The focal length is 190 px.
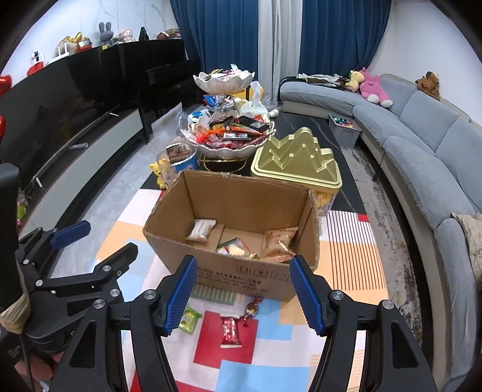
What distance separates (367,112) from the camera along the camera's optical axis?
122.7 cm

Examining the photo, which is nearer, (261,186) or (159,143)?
(261,186)

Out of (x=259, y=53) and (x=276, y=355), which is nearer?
(x=276, y=355)

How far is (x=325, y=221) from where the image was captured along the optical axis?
16.91 inches

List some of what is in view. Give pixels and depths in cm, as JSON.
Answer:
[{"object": "green snack packet", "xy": [189, 319], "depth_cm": 26.1}, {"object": "gold stepped tin", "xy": [296, 161], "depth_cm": 37.6}, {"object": "white wrapped snack", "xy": [201, 230], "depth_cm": 36.9}, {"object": "open brown cardboard box", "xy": [241, 229], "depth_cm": 40.4}, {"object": "orange snack packet", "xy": [279, 243], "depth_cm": 32.1}, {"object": "patchwork-patterned tabletop", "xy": [349, 250], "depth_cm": 36.5}]

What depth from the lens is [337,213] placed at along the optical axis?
0.44 meters

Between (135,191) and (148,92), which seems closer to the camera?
(135,191)

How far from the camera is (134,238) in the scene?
1.327 feet

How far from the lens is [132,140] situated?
1450 millimetres

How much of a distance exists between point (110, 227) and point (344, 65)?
10.172ft

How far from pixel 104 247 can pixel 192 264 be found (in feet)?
1.43

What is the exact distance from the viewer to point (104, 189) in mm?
1211

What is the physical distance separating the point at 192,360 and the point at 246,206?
306 millimetres

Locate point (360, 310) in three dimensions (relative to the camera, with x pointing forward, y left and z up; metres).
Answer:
(0.066, -0.060, -0.056)

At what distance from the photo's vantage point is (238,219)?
1.266 feet

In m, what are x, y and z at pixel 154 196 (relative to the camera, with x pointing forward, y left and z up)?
(0.506, 0.254, 0.001)

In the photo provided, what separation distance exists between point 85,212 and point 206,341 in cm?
136.9

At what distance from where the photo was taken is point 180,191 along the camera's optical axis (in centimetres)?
33.3
